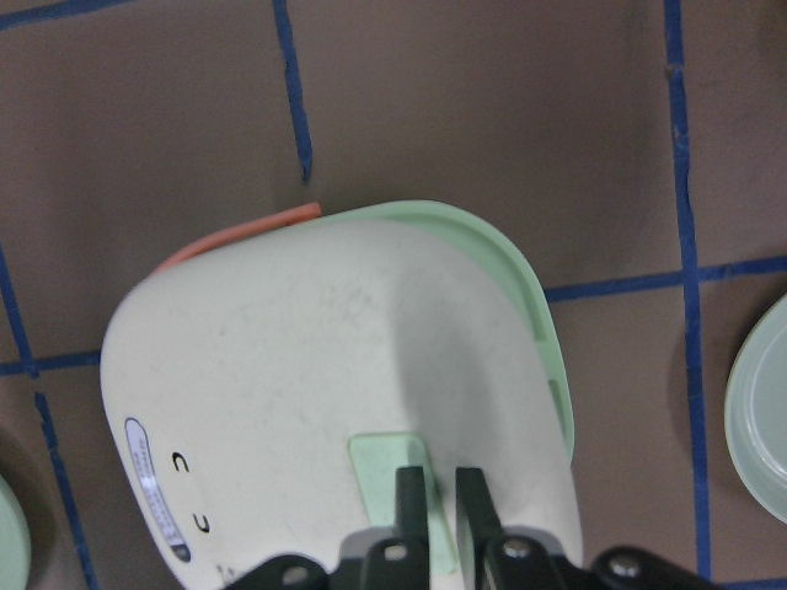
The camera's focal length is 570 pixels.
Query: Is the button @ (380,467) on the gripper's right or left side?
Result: left
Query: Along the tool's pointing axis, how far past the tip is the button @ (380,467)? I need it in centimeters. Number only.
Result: 2.8
